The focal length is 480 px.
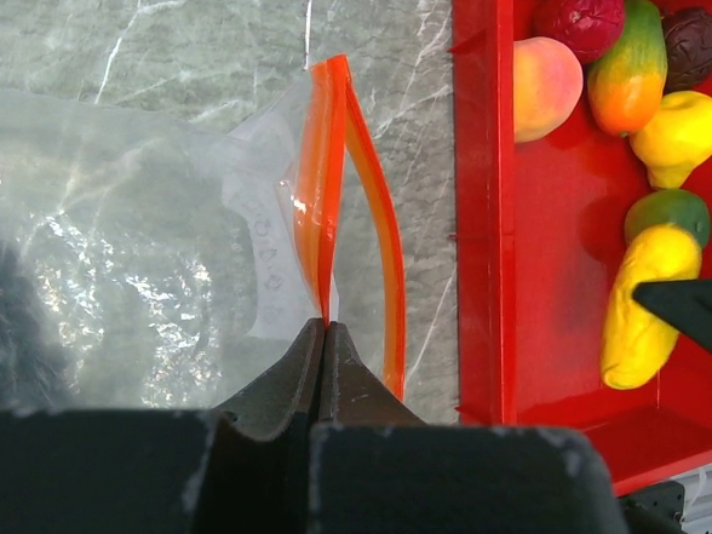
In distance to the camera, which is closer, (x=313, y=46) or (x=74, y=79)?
(x=74, y=79)

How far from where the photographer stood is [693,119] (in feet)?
1.358

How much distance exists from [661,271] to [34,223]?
0.416 metres

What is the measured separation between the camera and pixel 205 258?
12.54 inches

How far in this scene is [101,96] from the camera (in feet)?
0.945

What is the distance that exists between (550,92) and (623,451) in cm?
32.4

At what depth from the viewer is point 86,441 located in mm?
32

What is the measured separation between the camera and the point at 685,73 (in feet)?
1.389

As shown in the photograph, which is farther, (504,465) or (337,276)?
(337,276)

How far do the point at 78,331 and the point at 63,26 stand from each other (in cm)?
18.4

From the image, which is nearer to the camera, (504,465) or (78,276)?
(504,465)

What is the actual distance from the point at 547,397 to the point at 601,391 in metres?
0.071

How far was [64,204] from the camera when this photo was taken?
0.930ft

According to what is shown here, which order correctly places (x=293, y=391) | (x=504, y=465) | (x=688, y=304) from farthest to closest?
(x=688, y=304) → (x=293, y=391) → (x=504, y=465)

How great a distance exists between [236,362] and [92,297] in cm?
10.2

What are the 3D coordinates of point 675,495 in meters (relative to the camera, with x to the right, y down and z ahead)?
(0.356, 0.256, 0.525)

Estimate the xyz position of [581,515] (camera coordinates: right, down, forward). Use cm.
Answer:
(1.4, 1.5, 2.9)

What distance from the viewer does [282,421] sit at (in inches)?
2.84

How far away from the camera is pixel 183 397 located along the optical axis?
0.318m

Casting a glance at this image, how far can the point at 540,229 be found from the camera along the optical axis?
0.427 metres

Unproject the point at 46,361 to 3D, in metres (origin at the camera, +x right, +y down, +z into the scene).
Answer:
(-0.190, 0.058, 0.285)

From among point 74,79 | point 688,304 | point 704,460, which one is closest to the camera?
point 74,79

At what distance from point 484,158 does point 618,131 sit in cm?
15.8
